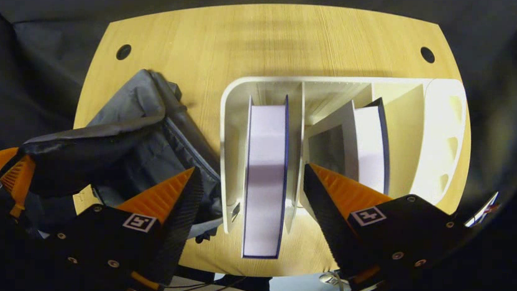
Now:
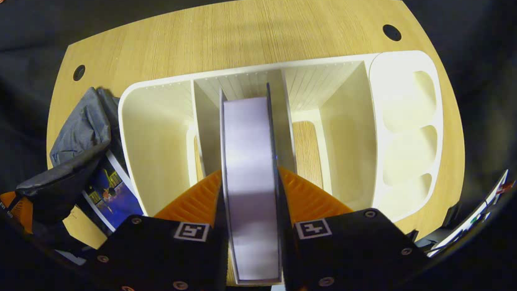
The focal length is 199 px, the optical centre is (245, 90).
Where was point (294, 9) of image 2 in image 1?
[349, 21]
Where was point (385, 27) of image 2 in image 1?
[422, 48]
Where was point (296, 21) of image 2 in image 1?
[349, 33]
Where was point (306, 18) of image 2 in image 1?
[358, 32]
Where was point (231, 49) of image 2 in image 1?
[292, 51]
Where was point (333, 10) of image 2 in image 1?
[381, 27]
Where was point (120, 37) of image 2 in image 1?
[174, 22]
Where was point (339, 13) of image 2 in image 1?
[386, 31]
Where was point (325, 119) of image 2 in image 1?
hidden
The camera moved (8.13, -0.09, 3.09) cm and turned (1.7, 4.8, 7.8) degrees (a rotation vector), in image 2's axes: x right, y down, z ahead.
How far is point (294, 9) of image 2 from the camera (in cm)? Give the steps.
Same point in image 1: (349, 21)
Lens distortion: too large to triangulate
Depth by eye ≈ 42.3 cm
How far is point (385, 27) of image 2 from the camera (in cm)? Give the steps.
Same point in image 1: (422, 48)
Lens distortion: too large to triangulate
Depth by eye ≈ 37.8 cm
